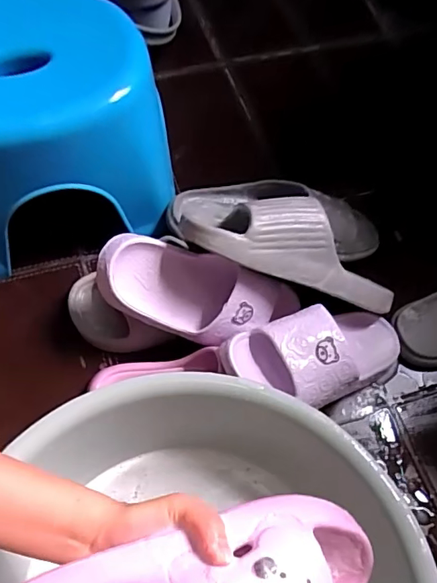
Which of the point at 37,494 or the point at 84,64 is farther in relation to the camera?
the point at 84,64

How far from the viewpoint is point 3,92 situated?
540 millimetres

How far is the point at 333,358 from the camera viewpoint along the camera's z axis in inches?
19.75

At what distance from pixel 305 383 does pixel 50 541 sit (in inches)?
11.27

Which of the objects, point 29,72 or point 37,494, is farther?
point 29,72

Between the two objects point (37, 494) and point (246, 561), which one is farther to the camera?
point (37, 494)

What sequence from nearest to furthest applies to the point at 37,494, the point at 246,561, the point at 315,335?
the point at 246,561
the point at 37,494
the point at 315,335

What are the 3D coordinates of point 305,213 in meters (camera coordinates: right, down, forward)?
(0.089, -0.076, 0.533)

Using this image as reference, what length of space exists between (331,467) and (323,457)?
0.044 ft

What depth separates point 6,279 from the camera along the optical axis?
63.6 centimetres

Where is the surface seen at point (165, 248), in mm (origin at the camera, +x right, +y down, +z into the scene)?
(-56, -41, 540)

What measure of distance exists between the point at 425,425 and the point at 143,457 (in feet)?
1.106

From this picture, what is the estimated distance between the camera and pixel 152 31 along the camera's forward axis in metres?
0.822

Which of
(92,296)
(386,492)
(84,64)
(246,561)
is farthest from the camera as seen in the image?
(92,296)

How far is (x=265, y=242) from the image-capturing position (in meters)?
0.516

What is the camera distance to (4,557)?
1.216 feet

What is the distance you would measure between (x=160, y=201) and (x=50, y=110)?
18.6 cm

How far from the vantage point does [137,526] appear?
293mm

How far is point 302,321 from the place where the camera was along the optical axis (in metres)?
0.516

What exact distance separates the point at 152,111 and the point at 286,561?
0.486m

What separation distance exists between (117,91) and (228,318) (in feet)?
0.848

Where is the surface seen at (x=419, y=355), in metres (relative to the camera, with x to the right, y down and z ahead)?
(0.249, 0.083, 0.613)

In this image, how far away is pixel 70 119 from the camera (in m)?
0.512
